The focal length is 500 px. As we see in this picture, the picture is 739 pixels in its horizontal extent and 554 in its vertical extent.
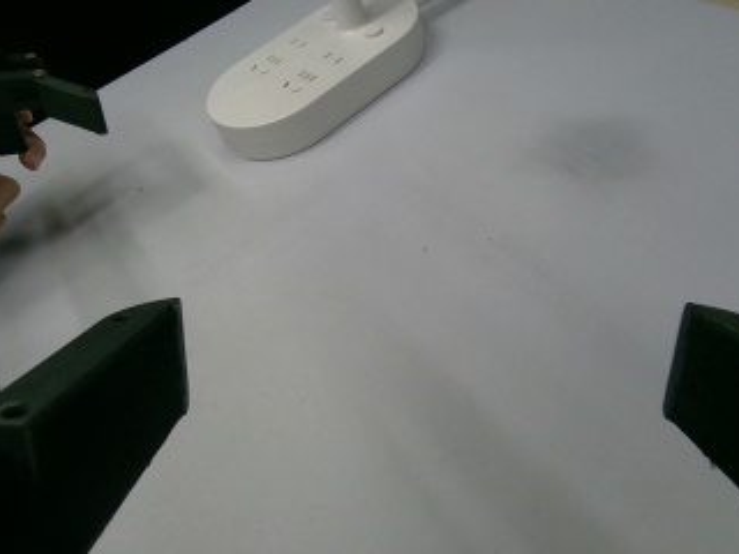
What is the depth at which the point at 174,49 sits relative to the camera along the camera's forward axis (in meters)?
0.506

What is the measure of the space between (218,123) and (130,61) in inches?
10.07

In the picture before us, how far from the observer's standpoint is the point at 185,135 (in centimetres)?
40.5

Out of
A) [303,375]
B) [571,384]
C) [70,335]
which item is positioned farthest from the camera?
[70,335]

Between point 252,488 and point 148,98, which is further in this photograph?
point 148,98

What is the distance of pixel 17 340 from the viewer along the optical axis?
31.5 cm

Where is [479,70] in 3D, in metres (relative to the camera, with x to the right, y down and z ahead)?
(0.078, -0.147, 0.354)

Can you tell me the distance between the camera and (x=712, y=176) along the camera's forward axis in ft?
0.822

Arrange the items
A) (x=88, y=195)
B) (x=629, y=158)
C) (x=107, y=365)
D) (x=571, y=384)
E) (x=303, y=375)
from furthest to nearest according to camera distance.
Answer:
(x=88, y=195) → (x=629, y=158) → (x=303, y=375) → (x=571, y=384) → (x=107, y=365)

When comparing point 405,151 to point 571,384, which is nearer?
point 571,384

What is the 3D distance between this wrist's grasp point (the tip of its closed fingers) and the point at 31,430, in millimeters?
74

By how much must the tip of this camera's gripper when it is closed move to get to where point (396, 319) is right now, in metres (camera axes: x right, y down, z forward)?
(0.004, 0.015, 0.140)

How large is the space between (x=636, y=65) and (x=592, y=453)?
0.817 feet

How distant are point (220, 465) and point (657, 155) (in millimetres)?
273

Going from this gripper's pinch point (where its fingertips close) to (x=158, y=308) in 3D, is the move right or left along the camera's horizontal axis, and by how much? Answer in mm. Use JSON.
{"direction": "left", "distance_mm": 47}

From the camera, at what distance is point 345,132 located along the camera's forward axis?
0.353 m

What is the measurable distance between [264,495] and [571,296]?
165 millimetres

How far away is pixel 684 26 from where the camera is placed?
322mm

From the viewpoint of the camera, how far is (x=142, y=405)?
79 mm

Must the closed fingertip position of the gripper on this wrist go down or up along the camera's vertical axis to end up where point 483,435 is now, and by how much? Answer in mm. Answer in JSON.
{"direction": "down", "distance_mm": 59}

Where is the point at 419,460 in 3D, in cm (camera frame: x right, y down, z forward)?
(2.1, 7.7, 20.9)

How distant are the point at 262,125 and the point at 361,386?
19.1 centimetres

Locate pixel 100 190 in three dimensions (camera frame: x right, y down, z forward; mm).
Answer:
(-210, -68, 391)

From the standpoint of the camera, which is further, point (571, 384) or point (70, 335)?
point (70, 335)

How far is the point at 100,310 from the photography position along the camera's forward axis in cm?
31.2

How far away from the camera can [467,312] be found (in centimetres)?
24.3
